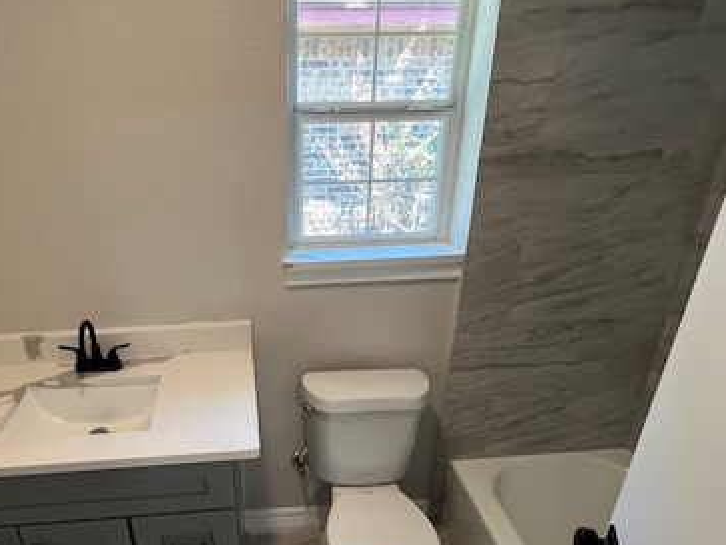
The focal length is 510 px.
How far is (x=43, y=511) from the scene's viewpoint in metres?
1.08

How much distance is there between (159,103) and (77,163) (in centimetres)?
28

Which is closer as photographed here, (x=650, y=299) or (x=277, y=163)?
(x=277, y=163)

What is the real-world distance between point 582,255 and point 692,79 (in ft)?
1.70

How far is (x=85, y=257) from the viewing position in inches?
56.4

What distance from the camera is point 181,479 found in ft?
3.74

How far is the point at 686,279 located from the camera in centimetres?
183

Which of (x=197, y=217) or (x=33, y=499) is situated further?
(x=197, y=217)

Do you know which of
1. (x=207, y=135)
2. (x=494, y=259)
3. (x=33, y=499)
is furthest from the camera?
(x=494, y=259)

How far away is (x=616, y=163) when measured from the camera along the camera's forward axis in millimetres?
1679

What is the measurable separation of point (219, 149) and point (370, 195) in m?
0.51

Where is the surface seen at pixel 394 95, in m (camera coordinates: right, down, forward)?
(0.07, -0.51, 1.64)

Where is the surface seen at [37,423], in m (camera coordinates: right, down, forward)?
(-0.93, 0.43, 1.29)

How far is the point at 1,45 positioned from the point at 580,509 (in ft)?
7.64

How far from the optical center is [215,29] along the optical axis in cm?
135

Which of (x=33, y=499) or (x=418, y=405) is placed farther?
(x=418, y=405)

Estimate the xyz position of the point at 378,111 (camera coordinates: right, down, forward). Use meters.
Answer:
(0.02, -0.46, 1.63)

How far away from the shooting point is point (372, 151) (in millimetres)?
1678

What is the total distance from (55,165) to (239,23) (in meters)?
0.62

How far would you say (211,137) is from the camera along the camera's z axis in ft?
4.68

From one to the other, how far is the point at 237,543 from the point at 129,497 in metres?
0.31

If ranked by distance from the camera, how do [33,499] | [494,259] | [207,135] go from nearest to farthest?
[33,499], [207,135], [494,259]

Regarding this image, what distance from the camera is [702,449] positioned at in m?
0.65
